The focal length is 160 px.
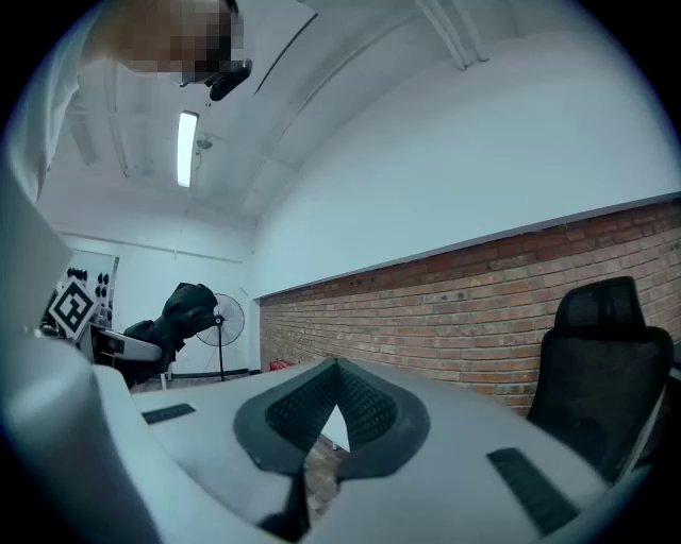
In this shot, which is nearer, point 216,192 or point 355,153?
point 355,153

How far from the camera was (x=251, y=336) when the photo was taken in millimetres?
2459

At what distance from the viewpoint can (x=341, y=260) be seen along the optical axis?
1.13m

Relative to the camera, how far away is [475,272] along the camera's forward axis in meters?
0.65

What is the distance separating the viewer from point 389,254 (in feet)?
2.81

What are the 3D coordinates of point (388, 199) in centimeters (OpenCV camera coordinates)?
(29.4, -45.7, 90.5)

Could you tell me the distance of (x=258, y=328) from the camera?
2.55 meters

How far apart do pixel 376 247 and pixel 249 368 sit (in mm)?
2878

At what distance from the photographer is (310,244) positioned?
1.45m

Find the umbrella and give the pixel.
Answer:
[184, 313]

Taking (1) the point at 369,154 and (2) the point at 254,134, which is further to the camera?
(2) the point at 254,134

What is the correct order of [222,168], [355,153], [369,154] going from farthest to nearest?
[222,168] → [355,153] → [369,154]

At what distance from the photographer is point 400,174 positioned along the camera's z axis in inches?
33.88

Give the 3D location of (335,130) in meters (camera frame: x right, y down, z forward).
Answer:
(-0.053, -1.629, 1.458)

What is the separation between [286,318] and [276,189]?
76.94 inches

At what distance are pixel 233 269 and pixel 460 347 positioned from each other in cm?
313.2

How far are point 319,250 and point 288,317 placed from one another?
98.3 cm

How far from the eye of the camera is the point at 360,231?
3.401ft
